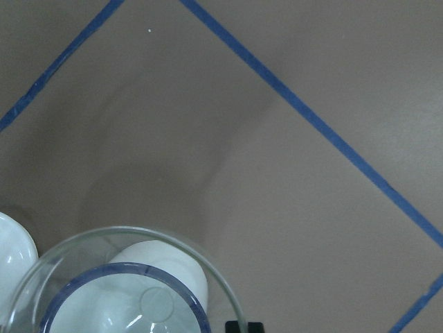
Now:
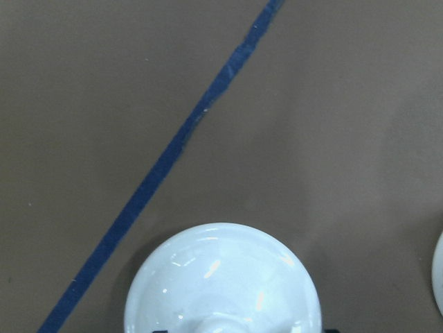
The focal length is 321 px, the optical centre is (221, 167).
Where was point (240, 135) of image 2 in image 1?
[13, 155]
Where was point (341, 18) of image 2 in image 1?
[89, 88]
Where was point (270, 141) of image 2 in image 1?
[32, 161]
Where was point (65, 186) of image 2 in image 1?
out of view
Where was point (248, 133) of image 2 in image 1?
[18, 154]
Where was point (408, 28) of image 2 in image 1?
[132, 100]
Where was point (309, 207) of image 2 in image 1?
[51, 206]
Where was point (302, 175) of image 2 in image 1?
[49, 185]
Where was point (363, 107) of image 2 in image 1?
[95, 147]
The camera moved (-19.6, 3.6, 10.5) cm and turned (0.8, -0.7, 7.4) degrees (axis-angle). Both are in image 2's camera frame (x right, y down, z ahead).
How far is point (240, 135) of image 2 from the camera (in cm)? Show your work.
Match in image 1: (13, 155)
Lens distortion: small
With the camera's turn undone = (13, 155) rotated by (-0.8, 0.7, -7.4) degrees = (19, 186)
Parallax in x = 19 - 240 = -221 px
Pixels from centre = 19 - 221 = -202 px
Depth = (focal length · move right - pixels from centre · move ahead) / parallax = (321 · (-19.6) - (-202) · 10.5) / (-221) = (-6291.6 - (-2121)) / (-221) = -4170.6 / (-221) = 18.9 cm
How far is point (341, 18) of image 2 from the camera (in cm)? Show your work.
Match in image 1: (89, 88)
Lens distortion: small
With the camera's turn undone = (89, 88) rotated by (-0.8, 0.7, -7.4) degrees = (85, 110)
Parallax in x = 85 - 341 = -256 px
Pixels from centre = 85 - 221 = -136 px
Depth = (focal length · move right - pixels from centre · move ahead) / parallax = (321 · (-19.6) - (-136) · 10.5) / (-256) = (-6291.6 - (-1428)) / (-256) = -4863.6 / (-256) = 19.0 cm
